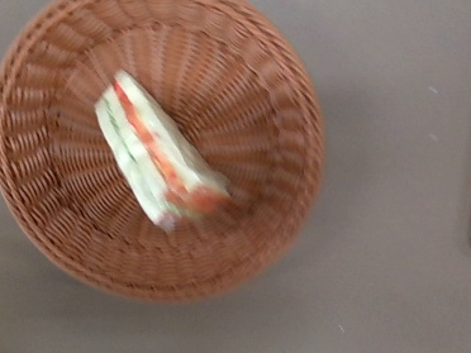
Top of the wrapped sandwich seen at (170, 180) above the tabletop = 13.3 centimetres
